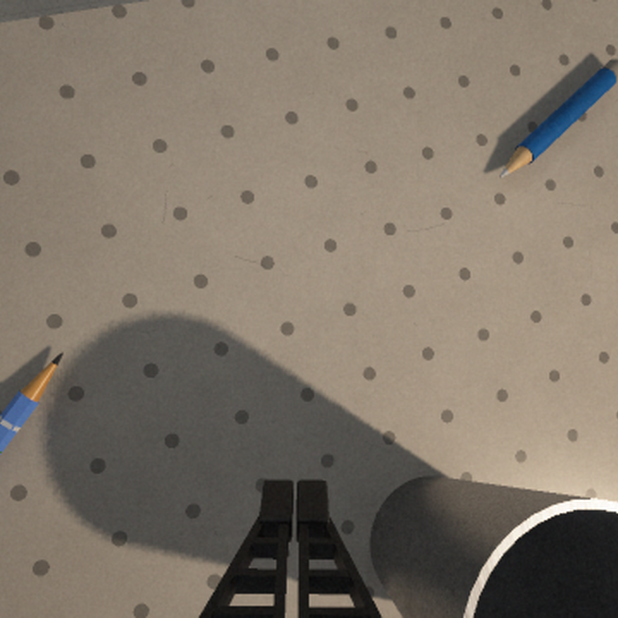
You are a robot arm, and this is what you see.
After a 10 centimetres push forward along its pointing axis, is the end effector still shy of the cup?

no

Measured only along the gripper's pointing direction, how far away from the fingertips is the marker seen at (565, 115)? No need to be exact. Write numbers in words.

eighteen centimetres

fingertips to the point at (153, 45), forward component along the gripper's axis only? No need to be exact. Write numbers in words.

fifteen centimetres

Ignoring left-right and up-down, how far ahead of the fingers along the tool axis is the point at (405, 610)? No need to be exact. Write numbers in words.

four centimetres

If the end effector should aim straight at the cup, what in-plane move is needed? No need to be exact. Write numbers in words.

right: eleven centimetres, then down: eight centimetres

